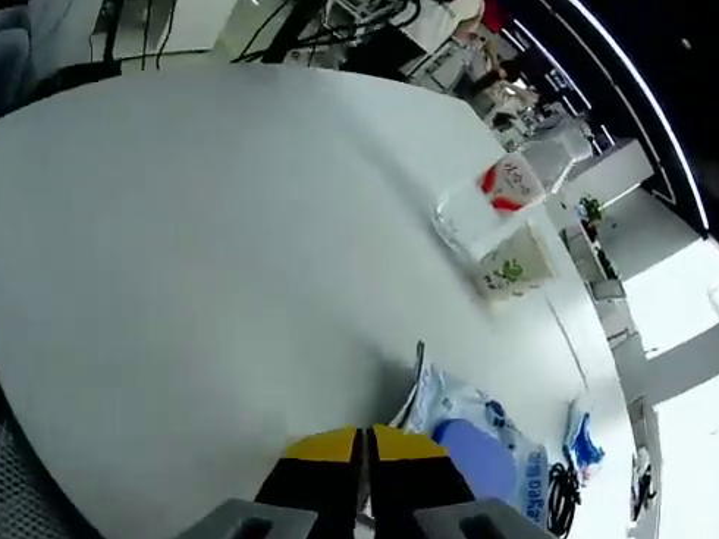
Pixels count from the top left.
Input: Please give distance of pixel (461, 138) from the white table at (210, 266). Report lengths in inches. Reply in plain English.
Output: Taking depth into account, pixel (461, 138) and the white table at (210, 266) are 23.1 inches apart.
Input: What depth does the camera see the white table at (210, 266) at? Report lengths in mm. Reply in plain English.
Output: The estimated depth of the white table at (210, 266) from the camera is 148 millimeters.
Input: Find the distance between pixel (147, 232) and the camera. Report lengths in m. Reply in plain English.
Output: The depth of pixel (147, 232) is 0.132 meters.
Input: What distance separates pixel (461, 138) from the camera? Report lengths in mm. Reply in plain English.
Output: From where the picture was taken, pixel (461, 138) is about 581 millimeters away.
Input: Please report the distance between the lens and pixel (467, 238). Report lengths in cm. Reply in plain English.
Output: In camera coordinates, pixel (467, 238) has a depth of 29.3 centimeters.
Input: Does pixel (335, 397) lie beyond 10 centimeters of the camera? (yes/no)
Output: yes
